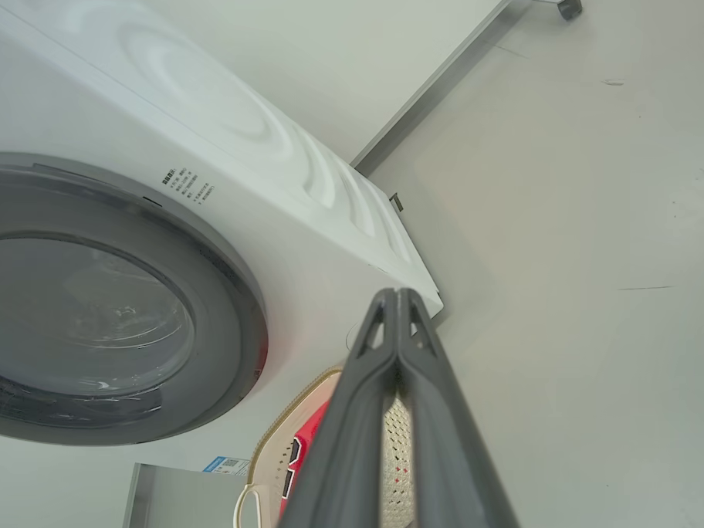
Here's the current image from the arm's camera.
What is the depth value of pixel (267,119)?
approximately 71.2 centimeters
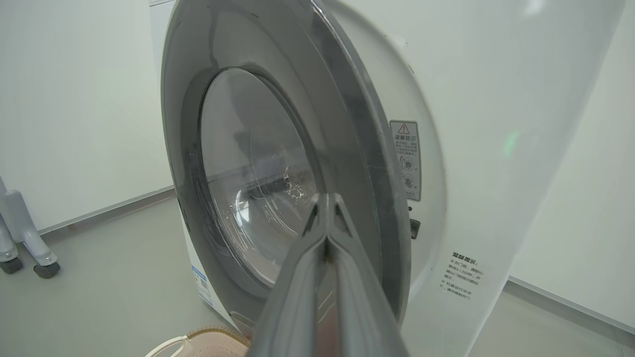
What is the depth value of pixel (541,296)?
approximately 71.0 centimeters
